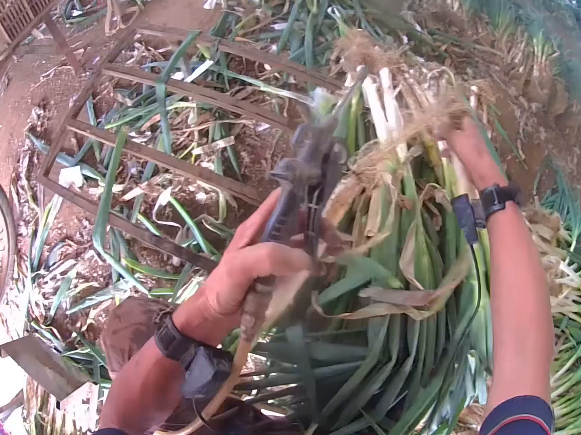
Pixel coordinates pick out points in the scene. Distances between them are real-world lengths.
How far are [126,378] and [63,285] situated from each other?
84.7cm

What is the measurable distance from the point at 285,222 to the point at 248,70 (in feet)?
2.97

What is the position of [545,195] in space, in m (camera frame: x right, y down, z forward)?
(1.547, -0.149, 1.166)

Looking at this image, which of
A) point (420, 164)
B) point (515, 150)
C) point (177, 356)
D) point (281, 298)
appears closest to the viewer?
point (177, 356)

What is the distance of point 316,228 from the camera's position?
264 millimetres

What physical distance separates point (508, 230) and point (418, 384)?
32.0 cm

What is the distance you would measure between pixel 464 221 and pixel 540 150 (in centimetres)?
162.8

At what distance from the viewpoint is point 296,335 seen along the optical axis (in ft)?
1.50

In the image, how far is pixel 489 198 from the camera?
29.0 cm

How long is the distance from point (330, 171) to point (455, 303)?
43.5 centimetres

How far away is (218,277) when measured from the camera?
0.22 metres

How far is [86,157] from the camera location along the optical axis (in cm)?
84.7

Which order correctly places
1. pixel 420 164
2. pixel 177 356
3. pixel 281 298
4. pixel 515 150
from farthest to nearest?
pixel 515 150 > pixel 420 164 > pixel 281 298 > pixel 177 356

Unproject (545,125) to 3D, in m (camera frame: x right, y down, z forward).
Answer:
(1.686, -0.638, 1.195)

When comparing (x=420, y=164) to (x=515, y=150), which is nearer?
(x=420, y=164)

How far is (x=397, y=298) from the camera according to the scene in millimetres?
393

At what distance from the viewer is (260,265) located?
0.21 m

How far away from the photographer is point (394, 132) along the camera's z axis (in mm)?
514

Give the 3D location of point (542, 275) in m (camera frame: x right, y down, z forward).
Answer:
(0.272, 0.061, 0.204)

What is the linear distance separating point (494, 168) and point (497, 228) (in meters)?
0.09

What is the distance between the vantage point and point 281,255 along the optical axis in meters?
0.20

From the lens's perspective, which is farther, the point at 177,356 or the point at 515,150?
the point at 515,150
